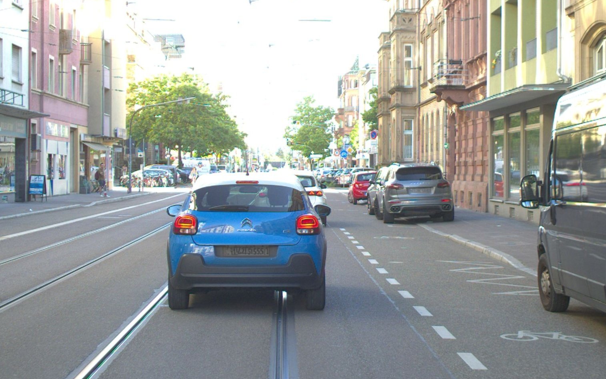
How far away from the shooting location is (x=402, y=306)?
1550 centimetres

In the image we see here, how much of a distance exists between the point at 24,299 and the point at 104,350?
453 cm

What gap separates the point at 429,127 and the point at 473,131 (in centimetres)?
1549

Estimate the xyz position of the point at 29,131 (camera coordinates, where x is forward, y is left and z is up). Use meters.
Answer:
(57.54, 11.48, 2.41)

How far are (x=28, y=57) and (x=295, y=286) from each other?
46.1m

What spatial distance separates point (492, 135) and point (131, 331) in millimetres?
34928

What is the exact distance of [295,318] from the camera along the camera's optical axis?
13981mm

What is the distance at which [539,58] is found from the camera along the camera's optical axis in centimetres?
3786

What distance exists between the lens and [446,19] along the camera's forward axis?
200 ft

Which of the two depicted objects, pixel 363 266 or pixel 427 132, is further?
pixel 427 132

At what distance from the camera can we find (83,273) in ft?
65.5

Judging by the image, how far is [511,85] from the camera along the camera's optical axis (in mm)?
41953

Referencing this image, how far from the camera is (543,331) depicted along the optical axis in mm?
13420

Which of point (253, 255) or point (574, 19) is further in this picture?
point (574, 19)

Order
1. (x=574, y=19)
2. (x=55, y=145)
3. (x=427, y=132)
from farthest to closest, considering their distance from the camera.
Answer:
(x=427, y=132), (x=55, y=145), (x=574, y=19)

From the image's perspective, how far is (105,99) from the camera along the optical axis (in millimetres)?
78448

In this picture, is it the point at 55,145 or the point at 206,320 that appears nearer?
the point at 206,320

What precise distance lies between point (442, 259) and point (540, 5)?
16343mm

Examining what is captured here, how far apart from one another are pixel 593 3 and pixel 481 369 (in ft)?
55.1

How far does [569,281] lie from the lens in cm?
1455

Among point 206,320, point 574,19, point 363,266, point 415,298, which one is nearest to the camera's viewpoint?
point 206,320

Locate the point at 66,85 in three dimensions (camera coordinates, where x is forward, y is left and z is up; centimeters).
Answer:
(6696, 1158, 507)

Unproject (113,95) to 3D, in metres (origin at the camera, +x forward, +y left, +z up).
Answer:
(78.51, 10.85, 5.37)
